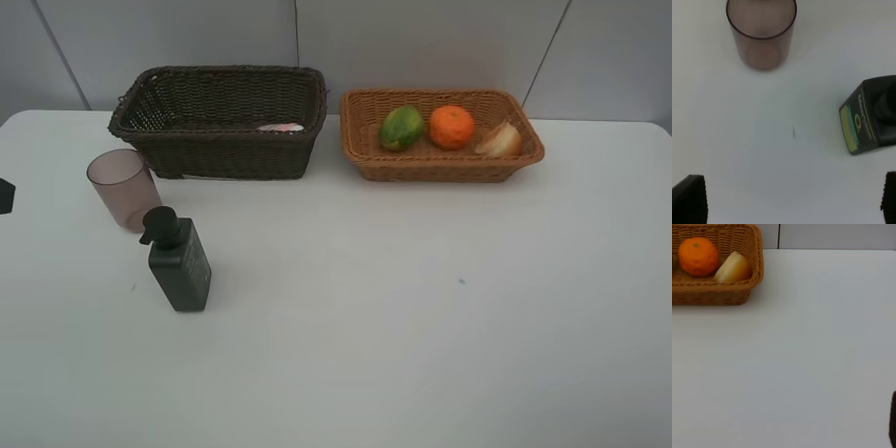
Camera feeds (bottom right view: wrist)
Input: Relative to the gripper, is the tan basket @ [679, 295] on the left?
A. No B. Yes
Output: B.
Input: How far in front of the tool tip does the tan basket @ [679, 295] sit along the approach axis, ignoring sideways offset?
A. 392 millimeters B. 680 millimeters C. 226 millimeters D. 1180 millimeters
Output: A.
